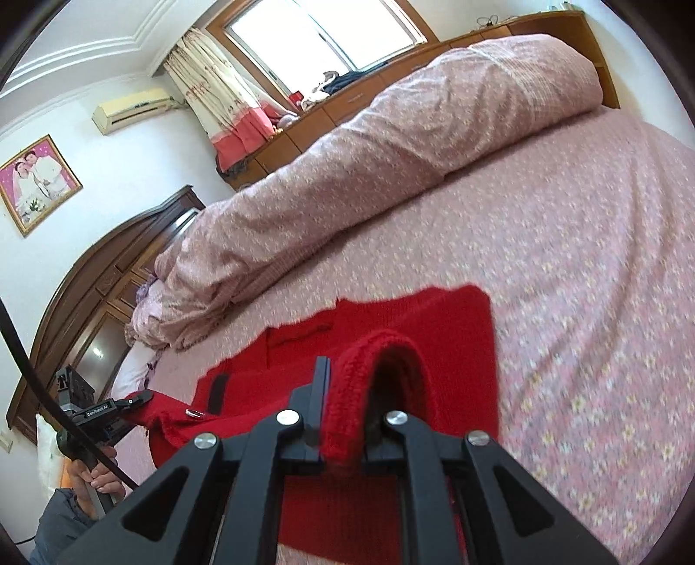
Question: Give me the range from the camera to the dark wooden headboard. (Unit: meters) Number only. (Use 'unknown' if it's out of view.)
Answer: 1.137

Question: Give an estimate of the distance between pixel (418, 114) and pixel (134, 311). (Unit: meters) Number only.
Answer: 1.305

Question: Quick one: depth of pixel (550, 204)? (Unit: meters) Number only.
Answer: 0.220

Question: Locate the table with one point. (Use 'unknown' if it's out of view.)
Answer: unknown

